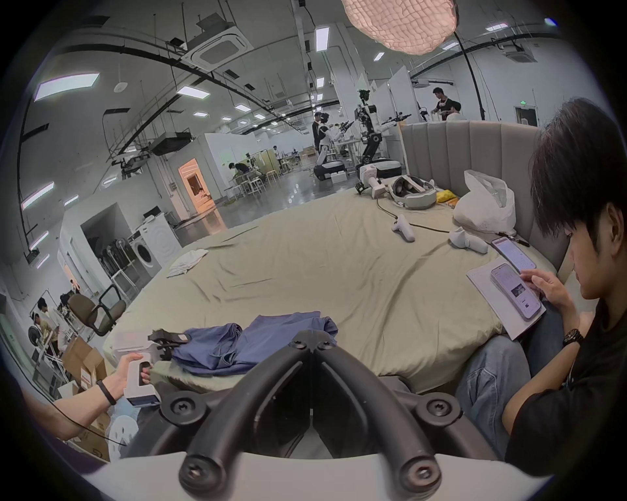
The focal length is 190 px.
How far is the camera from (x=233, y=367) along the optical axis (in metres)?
0.322

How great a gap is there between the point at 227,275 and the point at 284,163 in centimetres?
675.8

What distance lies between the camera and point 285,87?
18.393 ft

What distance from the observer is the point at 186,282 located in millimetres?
779

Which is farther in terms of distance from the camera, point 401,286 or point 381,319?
point 401,286

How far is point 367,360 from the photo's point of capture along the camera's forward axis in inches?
11.50

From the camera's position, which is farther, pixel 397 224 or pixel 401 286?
pixel 397 224

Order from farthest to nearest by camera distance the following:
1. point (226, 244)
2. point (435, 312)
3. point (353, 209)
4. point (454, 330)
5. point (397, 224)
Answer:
point (226, 244)
point (353, 209)
point (397, 224)
point (435, 312)
point (454, 330)

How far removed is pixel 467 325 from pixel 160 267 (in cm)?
327.5

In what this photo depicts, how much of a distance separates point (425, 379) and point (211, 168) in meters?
8.059

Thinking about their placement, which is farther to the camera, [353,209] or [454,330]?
[353,209]

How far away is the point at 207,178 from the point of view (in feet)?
20.662

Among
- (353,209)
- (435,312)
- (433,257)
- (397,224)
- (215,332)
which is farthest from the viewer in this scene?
(353,209)

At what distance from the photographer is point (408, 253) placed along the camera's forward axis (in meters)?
0.502

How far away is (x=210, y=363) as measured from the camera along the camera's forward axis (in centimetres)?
32.8

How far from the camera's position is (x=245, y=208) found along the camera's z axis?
423.8 centimetres

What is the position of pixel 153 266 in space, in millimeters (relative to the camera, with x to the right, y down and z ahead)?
(-2558, 253, 2231)

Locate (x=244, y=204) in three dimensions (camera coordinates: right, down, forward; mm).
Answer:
(-1894, -1290, 4783)

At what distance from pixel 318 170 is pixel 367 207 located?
11.566ft

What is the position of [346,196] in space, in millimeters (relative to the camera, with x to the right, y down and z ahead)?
(208, -338, 1110)

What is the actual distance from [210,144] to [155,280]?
22.510 ft

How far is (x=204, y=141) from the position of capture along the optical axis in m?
5.605

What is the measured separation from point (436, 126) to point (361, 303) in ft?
2.895
